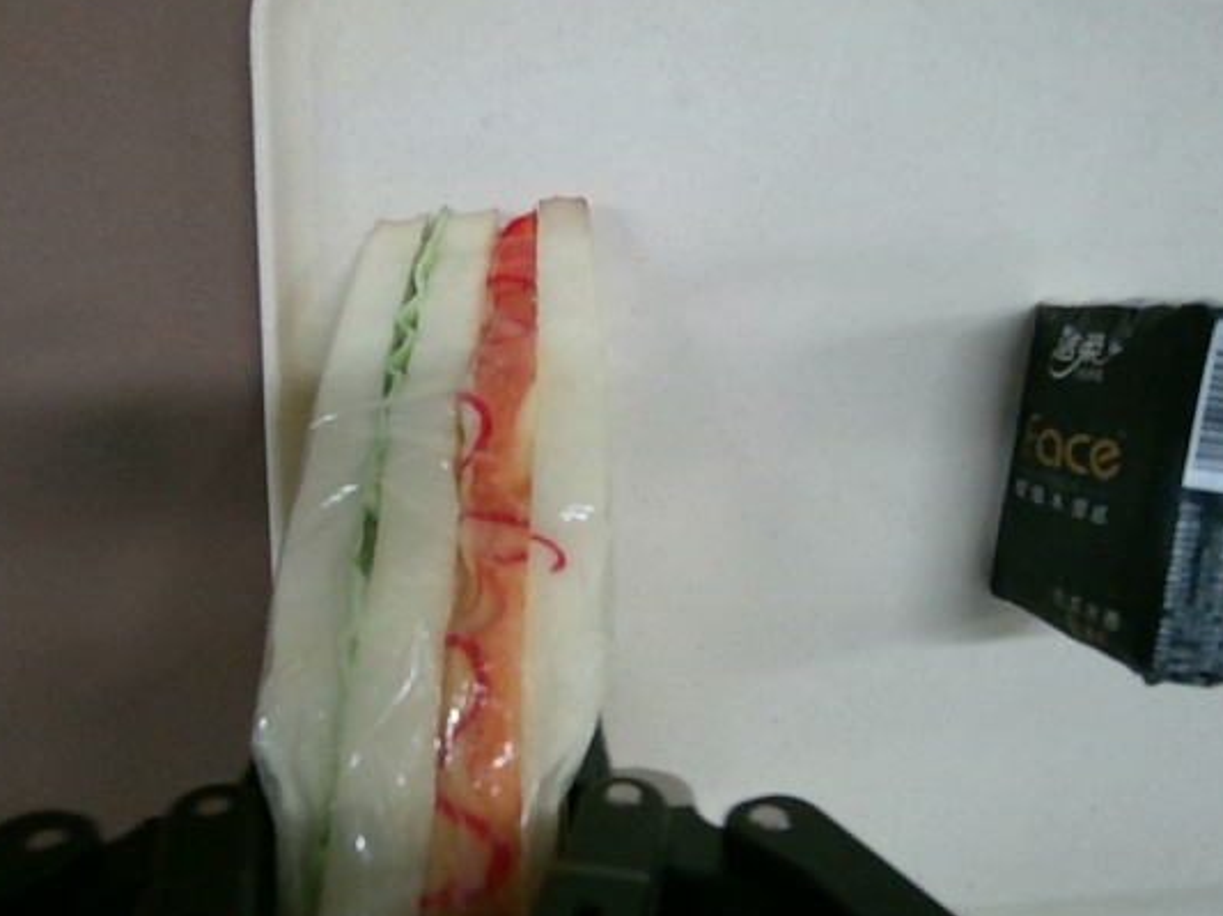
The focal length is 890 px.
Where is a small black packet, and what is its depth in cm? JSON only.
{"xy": [1143, 487], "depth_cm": 17.3}
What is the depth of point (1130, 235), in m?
0.23
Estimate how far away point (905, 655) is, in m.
0.22
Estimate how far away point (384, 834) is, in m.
0.10
